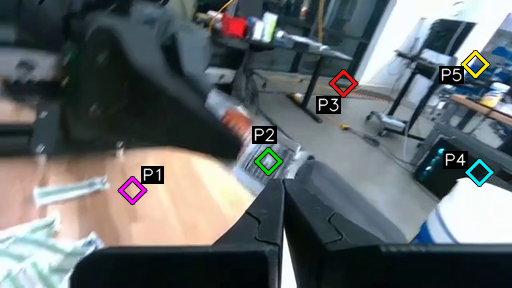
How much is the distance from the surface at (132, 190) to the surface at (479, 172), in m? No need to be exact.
2.6
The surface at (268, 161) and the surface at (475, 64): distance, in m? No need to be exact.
5.1
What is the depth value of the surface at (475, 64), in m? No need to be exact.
3.9
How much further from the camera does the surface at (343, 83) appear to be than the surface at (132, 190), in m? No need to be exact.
4.1
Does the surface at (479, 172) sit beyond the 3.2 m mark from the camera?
No.
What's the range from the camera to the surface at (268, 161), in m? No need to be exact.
0.1
